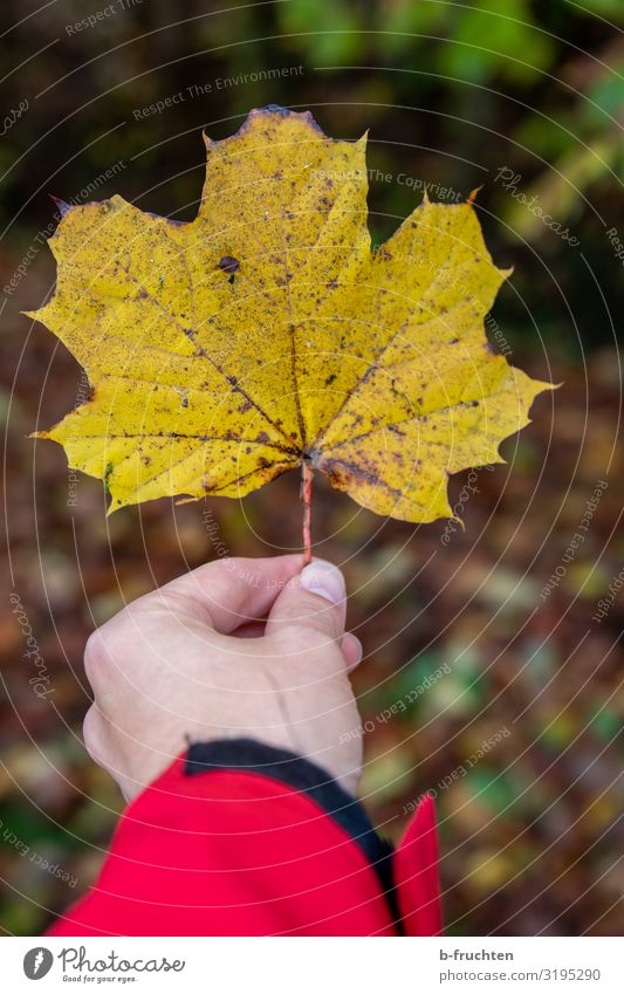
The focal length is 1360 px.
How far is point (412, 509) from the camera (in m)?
0.516
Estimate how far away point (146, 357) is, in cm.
49.8
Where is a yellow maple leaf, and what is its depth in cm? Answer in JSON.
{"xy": [282, 333], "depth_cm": 49.8}
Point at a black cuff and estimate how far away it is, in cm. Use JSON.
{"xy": [301, 783], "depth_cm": 52.9}
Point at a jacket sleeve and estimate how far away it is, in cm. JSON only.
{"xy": [255, 855], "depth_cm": 51.6}
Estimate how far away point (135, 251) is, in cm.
48.3
